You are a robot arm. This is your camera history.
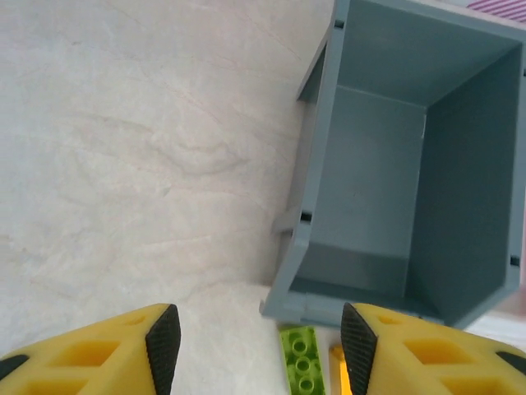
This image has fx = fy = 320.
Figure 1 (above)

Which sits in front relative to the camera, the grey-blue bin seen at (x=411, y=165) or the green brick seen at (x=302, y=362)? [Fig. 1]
green brick

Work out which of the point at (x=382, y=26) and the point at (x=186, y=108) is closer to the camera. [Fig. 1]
point at (x=382, y=26)

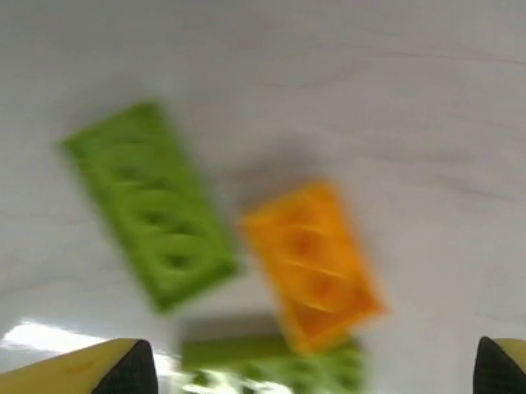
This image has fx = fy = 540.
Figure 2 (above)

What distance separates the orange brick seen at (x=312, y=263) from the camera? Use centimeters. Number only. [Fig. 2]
17.0

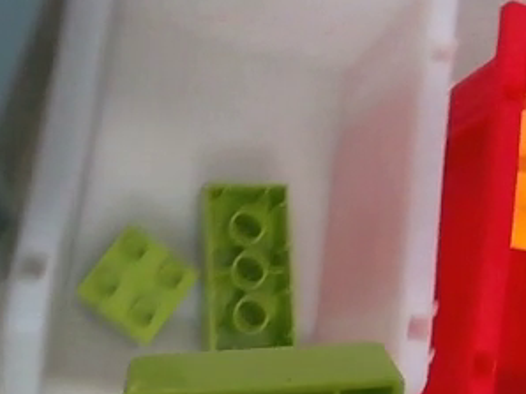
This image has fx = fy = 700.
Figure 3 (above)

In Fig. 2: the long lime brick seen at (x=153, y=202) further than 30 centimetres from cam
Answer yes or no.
No

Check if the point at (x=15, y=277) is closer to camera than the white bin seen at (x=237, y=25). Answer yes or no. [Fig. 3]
Yes

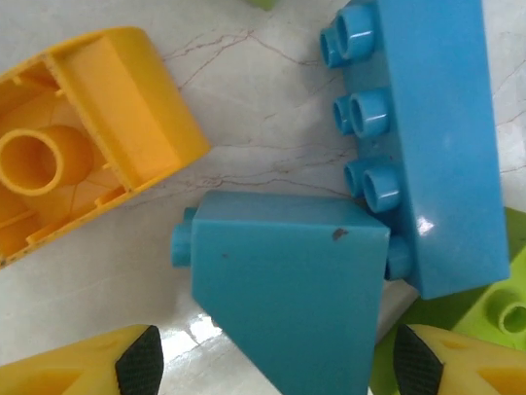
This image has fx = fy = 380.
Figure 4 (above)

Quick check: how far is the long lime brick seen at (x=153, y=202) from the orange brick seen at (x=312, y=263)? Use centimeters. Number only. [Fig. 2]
5.4

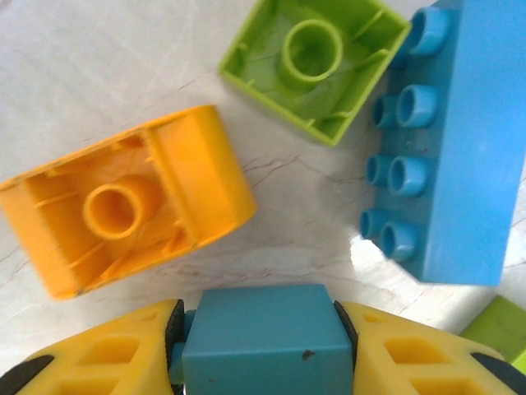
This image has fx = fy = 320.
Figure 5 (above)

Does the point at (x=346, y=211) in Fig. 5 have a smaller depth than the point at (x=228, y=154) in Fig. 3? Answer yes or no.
Yes

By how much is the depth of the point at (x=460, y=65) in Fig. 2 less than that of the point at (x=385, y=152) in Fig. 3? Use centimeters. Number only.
5.4

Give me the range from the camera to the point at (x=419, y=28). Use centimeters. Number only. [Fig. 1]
24.0

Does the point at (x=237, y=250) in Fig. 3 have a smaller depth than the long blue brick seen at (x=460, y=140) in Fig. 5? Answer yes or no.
No

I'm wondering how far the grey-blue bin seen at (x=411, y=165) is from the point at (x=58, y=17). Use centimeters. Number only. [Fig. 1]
38.7

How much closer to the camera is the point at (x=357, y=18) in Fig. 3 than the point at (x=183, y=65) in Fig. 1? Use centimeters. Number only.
6.9

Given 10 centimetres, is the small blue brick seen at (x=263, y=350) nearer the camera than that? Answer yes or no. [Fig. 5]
Yes

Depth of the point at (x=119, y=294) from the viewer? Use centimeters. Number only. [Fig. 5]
10.2

